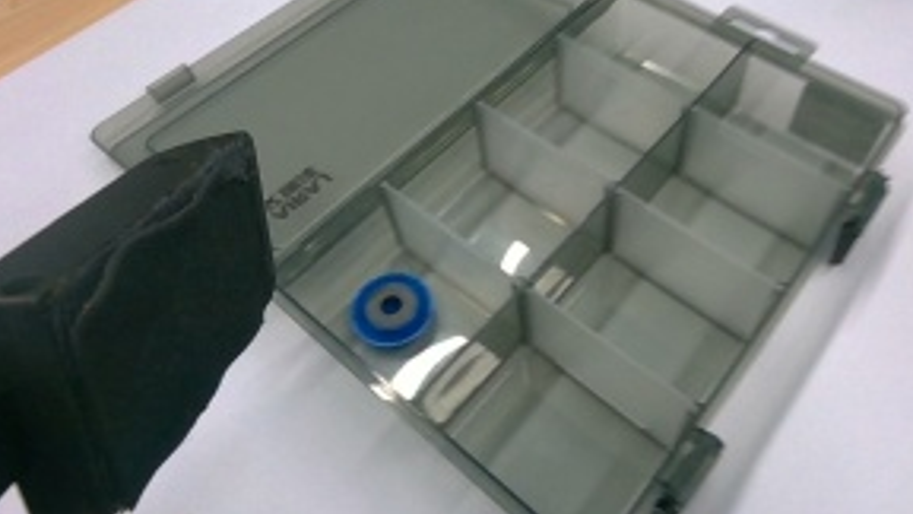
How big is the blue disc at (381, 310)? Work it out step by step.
Real span: about 2.9 cm
Endpoints: (353, 310), (432, 310)
Apparent span = 432 - 353 = 79 px
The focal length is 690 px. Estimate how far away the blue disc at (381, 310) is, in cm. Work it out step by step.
Distance from the camera = focal length * real span / apparent span = 690 * 2.9 / 79 = 25.3 cm
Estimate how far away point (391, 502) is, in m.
0.214
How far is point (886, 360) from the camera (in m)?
0.241
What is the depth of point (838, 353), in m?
0.243
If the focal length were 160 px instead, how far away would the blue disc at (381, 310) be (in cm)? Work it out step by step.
Distance from the camera = focal length * real span / apparent span = 160 * 2.9 / 79 = 5.9 cm
